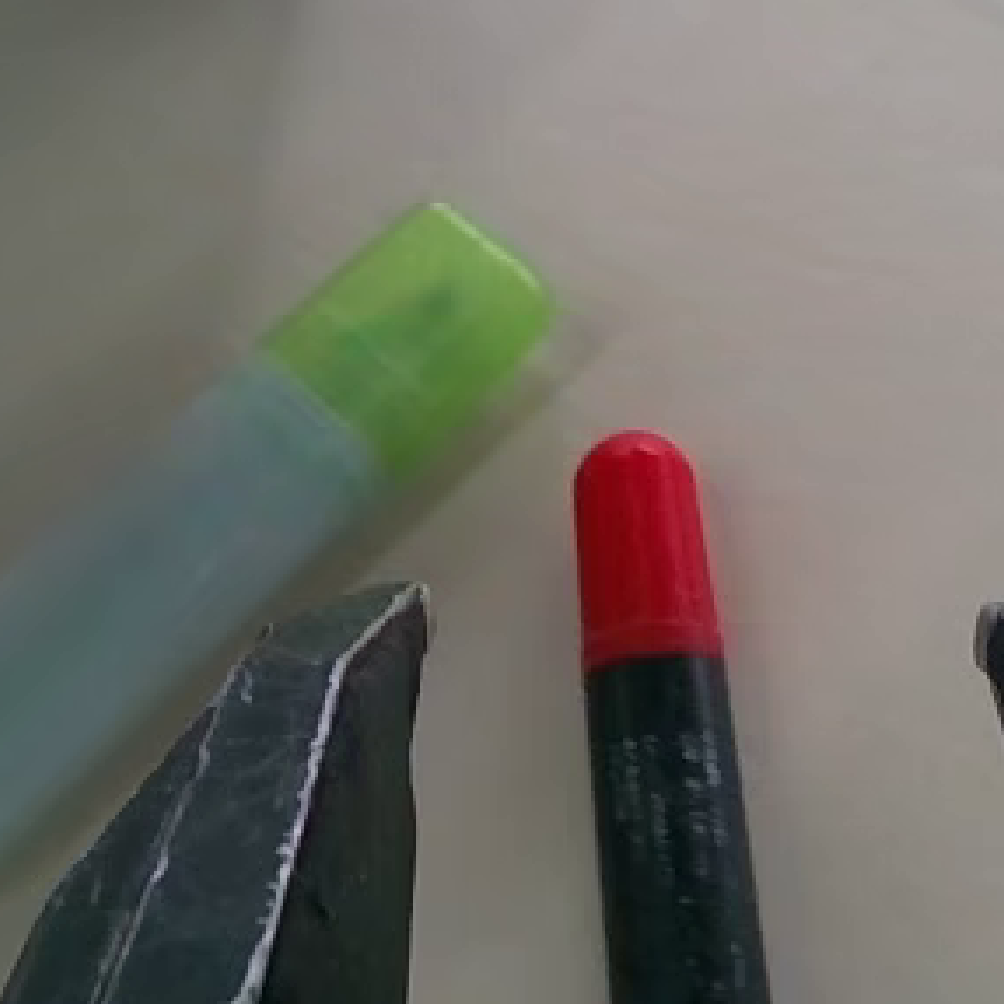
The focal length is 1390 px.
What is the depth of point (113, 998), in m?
0.059
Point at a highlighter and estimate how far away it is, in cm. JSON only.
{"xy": [169, 568], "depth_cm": 16.5}
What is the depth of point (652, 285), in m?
0.180
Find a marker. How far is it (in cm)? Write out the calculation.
Position in the image: (673, 802)
Endpoints: (598, 884), (751, 865)
Size in the image = √((751 − 598)² + (884 − 865)²) = 154 px
Physical size ≈ 1.6 cm
Depth = focal length × physical size ÷ size in the image = 1390 × 1.6 ÷ 154 = 14.4 cm
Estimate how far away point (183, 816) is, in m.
0.068
